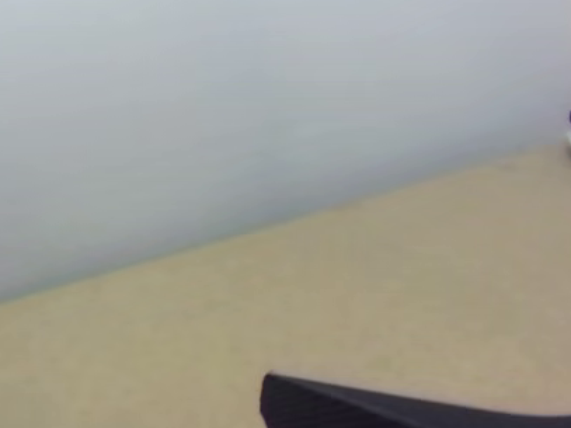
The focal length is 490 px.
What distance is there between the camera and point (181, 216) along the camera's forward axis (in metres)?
0.605

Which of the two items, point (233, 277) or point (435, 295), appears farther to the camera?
point (233, 277)

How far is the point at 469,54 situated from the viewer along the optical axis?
2.662ft

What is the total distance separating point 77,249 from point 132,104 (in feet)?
0.620

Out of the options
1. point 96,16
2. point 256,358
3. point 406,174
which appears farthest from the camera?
point 406,174

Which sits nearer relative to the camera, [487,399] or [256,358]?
[487,399]

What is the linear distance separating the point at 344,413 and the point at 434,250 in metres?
0.391

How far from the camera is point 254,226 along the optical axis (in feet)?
2.158

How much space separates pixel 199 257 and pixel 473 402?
30.9 cm

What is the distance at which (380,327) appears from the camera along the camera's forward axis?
0.337m

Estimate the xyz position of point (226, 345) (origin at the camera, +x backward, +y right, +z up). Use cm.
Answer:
(-33.0, -3.9, -9.2)

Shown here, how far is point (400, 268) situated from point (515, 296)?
10.9 cm

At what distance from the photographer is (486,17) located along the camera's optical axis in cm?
82.3

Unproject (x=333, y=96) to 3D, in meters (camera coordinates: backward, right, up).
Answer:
(-0.681, 0.075, 0.166)

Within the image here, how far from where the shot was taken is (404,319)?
13.57 inches

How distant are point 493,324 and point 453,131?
1.845ft

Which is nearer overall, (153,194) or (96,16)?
(96,16)

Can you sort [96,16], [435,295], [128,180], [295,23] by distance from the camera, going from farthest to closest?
1. [295,23]
2. [128,180]
3. [96,16]
4. [435,295]

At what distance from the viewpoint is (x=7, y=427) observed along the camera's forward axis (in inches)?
9.61

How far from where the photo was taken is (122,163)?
0.554m

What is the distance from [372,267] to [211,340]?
16.6cm

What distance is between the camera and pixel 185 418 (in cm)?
25.8

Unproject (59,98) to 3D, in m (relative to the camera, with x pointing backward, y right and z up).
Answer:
(-0.502, -0.250, 0.138)
